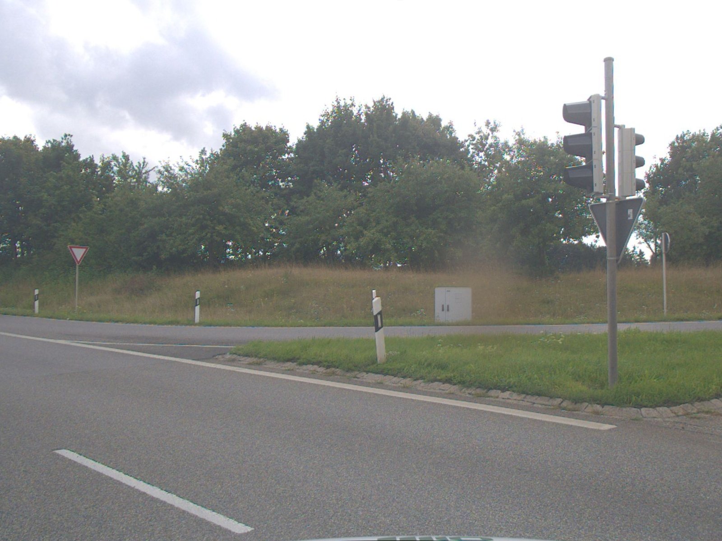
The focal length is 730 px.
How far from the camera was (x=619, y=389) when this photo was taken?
26.4 ft

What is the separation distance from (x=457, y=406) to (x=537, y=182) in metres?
24.2

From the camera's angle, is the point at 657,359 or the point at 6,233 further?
the point at 6,233

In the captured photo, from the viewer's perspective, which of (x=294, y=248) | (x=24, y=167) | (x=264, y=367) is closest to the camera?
(x=264, y=367)

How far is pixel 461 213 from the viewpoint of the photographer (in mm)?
37049

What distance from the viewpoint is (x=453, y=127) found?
2221 inches

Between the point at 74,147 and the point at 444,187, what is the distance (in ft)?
108

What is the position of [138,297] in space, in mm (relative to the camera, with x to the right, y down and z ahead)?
(-10482, 1198, 34995)

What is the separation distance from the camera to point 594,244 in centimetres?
3012

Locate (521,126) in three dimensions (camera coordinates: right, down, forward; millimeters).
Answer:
(7092, -6052, 31851)

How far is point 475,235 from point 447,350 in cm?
2799

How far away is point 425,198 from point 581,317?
17039 millimetres

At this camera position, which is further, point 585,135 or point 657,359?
point 657,359

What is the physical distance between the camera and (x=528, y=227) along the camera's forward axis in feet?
107

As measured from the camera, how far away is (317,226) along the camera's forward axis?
144ft

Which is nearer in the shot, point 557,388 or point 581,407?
point 581,407

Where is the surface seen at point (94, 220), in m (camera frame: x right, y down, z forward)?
(-16.39, -2.96, 45.84)

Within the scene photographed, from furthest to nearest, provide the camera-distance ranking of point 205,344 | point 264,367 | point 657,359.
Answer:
point 205,344, point 264,367, point 657,359

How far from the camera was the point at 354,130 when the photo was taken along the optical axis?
168 ft

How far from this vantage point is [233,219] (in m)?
41.3

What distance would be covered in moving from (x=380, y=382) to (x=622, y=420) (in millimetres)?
3672

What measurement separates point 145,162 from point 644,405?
5418 centimetres

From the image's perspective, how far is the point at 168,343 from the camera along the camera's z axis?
16573mm
